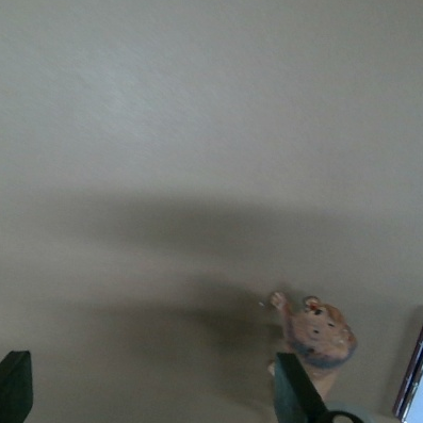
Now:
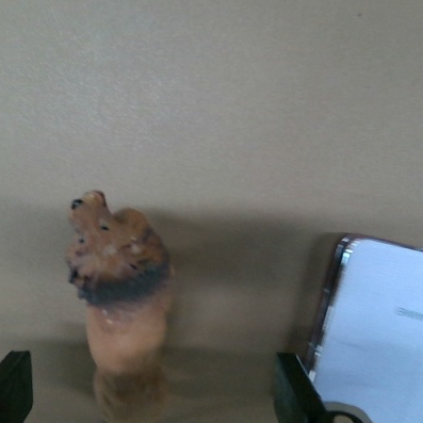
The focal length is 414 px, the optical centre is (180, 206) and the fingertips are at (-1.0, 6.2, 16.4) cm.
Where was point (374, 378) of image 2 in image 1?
out of view
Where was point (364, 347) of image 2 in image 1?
out of view
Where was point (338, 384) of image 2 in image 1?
out of view
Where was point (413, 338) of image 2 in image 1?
out of view
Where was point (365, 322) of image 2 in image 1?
out of view
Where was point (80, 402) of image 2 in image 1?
[244, 413]
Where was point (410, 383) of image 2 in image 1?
out of view
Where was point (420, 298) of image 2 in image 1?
out of view
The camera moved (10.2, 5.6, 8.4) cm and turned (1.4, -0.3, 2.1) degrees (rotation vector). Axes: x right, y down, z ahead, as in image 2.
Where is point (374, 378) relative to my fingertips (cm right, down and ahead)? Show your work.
In image 1: out of view, so can't triangulate
Depth ≈ 19.1 cm
Right of the camera ≈ 9.1 cm
Down from the camera ≈ 8.1 cm
From the fingertips = (right, down, depth) − fingertips = (9.1, 8.1, 19.1) − (-1.0, 6.2, 16.4) = (10.1, 1.9, 2.7) cm
Would the fingertips close on that exact spot? no
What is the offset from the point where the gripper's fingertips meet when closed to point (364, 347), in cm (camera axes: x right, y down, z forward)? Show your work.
In image 1: out of view, so can't triangulate
Depth ≈ 18.8 cm
Right of the camera ≈ 8.5 cm
Down from the camera ≈ 6.5 cm
From the fingertips = (right, down, depth) − fingertips = (8.5, 6.5, 18.8) − (-1.0, 6.2, 16.4) = (9.5, 0.3, 2.4) cm
Would the fingertips close on that exact spot? no
